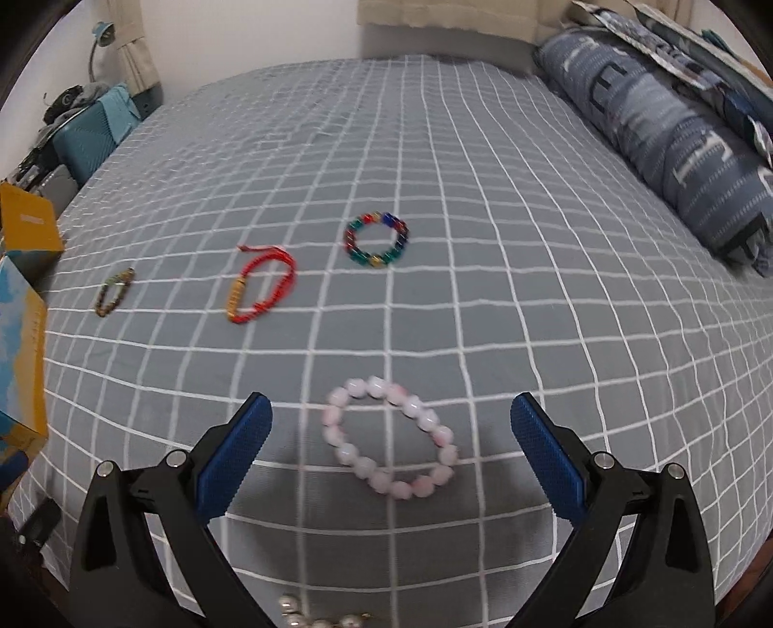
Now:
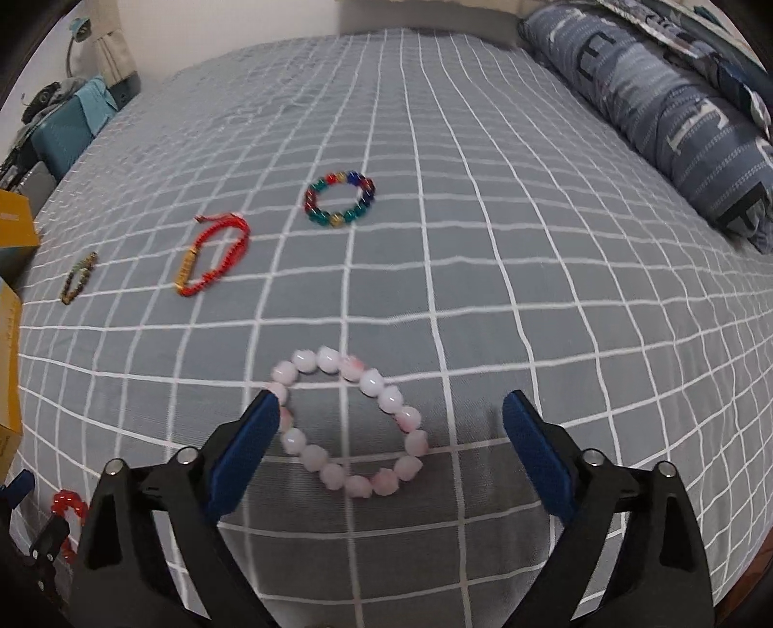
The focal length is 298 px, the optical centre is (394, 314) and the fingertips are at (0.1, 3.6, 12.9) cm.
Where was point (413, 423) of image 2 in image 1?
[446, 439]
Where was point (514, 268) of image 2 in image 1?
[529, 309]
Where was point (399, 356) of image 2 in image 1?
[434, 384]
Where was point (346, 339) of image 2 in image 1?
[390, 370]
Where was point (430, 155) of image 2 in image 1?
[455, 196]
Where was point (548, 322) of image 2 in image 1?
[556, 356]
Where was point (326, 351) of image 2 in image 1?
[375, 380]
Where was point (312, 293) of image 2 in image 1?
[358, 328]
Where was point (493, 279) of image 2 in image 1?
[511, 319]
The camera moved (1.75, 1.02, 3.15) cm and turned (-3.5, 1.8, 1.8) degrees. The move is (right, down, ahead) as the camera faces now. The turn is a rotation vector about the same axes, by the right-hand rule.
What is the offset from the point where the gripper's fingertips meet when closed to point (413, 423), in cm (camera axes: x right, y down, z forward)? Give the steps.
In image 1: (446, 439)
Lens distortion: too large to triangulate
Depth by eye: about 12.6 cm
Right of the camera: about 0.8 cm
Down from the camera: about 4.8 cm
From the fingertips = (right, down, depth) - fingertips = (0.8, 4.8, 12.6) - (0.1, 3.6, 12.9) = (0.7, 1.2, -0.3) cm
Would closing now pinch that exact spot? maybe
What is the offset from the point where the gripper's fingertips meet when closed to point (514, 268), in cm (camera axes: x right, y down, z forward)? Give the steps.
In image 1: (529, 309)
Lens distortion: too large to triangulate
Depth by eye: about 18.4 cm
Right of the camera: about 7.9 cm
Down from the camera: about -3.0 cm
From the fingertips = (right, down, depth) - fingertips = (7.9, -3.0, 18.4) - (0.1, 3.6, 12.9) = (7.8, -6.6, 5.5) cm
Would closing now pinch that exact spot? no
